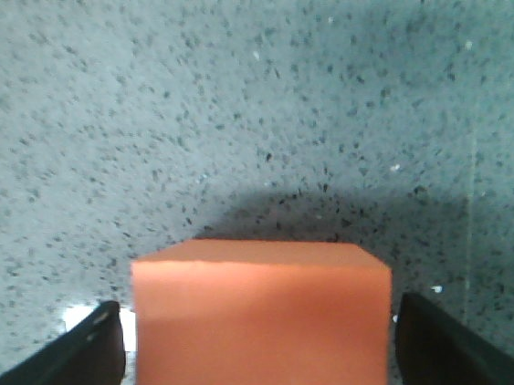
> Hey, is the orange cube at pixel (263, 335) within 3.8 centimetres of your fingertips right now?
yes
